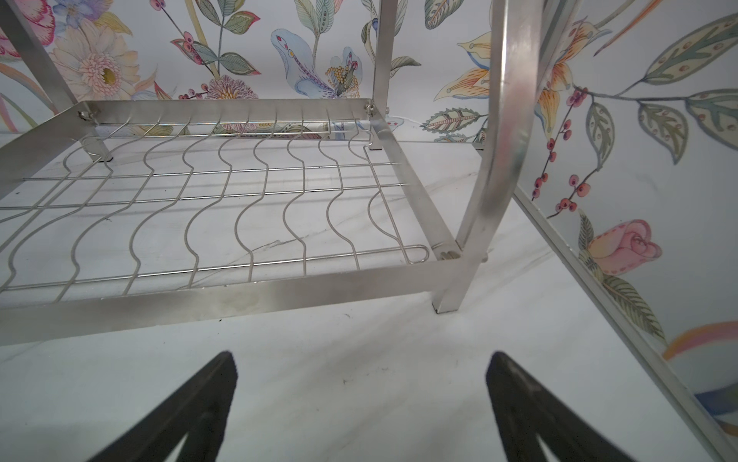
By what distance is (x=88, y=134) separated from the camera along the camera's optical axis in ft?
1.030

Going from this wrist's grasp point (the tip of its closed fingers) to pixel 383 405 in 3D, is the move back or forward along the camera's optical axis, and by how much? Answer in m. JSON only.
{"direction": "forward", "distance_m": 0.071}

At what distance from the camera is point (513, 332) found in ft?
0.670

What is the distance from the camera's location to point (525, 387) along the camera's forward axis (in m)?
0.074

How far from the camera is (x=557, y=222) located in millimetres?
362

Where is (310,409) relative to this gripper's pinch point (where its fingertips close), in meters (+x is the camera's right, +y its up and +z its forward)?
(-0.030, -0.062, 0.068)

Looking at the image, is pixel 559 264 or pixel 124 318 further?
pixel 559 264

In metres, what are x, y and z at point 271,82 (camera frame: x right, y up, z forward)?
(-0.144, 0.208, 0.422)

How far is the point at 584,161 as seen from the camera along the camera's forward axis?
0.324 metres

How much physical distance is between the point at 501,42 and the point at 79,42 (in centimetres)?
56.1

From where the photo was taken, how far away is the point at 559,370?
0.185 m

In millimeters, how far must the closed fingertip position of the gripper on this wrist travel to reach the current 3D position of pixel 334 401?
94

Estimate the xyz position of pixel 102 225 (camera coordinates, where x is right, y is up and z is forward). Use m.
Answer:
(-0.253, -0.006, 0.254)

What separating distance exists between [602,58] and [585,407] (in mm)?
349

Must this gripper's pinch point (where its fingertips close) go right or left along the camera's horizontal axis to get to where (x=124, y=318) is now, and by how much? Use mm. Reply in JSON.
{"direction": "left", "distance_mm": 133}

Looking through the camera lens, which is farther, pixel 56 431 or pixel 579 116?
pixel 579 116

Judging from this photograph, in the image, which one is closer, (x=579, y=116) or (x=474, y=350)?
(x=474, y=350)

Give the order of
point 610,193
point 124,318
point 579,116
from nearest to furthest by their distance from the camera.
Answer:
1. point 124,318
2. point 610,193
3. point 579,116

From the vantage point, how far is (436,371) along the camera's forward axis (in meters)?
0.181

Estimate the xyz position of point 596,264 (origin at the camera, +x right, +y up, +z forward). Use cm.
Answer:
(28.4, -5.2, 30.8)

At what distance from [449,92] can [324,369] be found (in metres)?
0.437

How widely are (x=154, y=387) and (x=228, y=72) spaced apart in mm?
408

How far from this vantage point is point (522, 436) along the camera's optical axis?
0.256ft

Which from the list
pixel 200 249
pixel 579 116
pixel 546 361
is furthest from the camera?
pixel 579 116

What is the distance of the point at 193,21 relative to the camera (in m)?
0.369

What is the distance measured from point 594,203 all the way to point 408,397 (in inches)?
12.39

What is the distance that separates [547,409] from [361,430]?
0.412 ft
